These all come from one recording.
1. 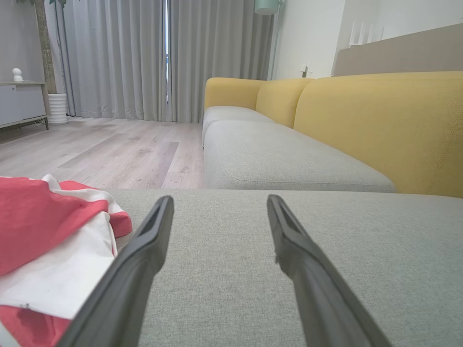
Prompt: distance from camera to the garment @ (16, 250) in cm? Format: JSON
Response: {"answer_cm": 16}

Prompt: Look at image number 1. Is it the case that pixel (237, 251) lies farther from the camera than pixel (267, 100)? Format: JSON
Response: {"answer": false}

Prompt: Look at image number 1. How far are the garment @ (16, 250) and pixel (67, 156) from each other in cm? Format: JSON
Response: {"answer_cm": 190}

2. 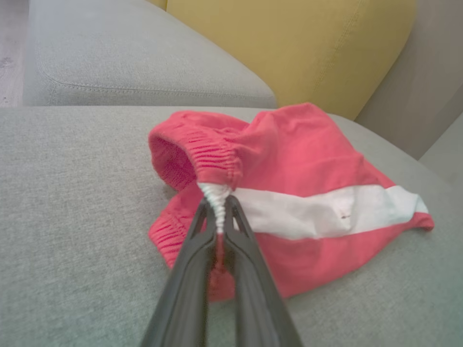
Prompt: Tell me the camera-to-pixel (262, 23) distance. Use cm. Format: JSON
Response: {"answer_cm": 74}

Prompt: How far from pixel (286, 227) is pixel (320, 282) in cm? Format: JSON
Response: {"answer_cm": 5}

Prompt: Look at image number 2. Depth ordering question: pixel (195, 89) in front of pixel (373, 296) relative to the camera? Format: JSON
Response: {"answer": false}

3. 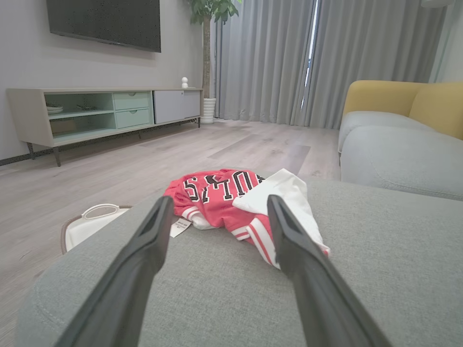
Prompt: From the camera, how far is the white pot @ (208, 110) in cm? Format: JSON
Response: {"answer_cm": 340}

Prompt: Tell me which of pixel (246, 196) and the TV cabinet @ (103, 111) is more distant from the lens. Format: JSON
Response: {"answer": "TV cabinet @ (103, 111)"}

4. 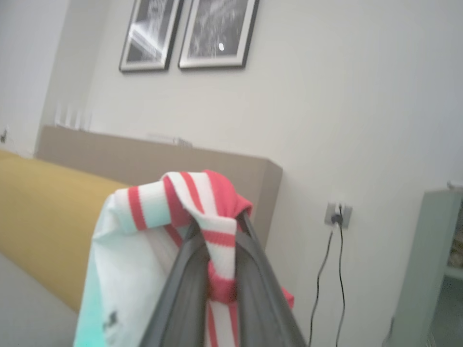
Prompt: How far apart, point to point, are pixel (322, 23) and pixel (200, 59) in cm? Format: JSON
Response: {"answer_cm": 61}

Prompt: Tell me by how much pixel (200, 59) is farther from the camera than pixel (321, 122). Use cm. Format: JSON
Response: {"answer_cm": 26}

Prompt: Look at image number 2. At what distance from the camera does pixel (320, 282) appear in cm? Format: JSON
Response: {"answer_cm": 15}

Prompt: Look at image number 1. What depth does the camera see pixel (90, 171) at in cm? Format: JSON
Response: {"answer_cm": 149}

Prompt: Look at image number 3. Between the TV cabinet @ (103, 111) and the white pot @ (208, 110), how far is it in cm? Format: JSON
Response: {"answer_cm": 177}

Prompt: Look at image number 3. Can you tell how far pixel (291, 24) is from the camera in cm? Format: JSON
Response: {"answer_cm": 343}

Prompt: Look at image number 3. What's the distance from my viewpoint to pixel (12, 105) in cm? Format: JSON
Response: {"answer_cm": 148}

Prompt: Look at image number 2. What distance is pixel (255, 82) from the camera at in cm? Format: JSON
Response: {"answer_cm": 64}

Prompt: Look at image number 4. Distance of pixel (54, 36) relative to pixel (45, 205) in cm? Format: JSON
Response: {"answer_cm": 144}

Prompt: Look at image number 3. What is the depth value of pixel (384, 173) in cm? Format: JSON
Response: {"answer_cm": 70}

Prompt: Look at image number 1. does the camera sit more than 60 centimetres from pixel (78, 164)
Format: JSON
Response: {"answer": true}

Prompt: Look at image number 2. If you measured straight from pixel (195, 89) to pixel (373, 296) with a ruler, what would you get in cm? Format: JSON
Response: {"answer_cm": 45}

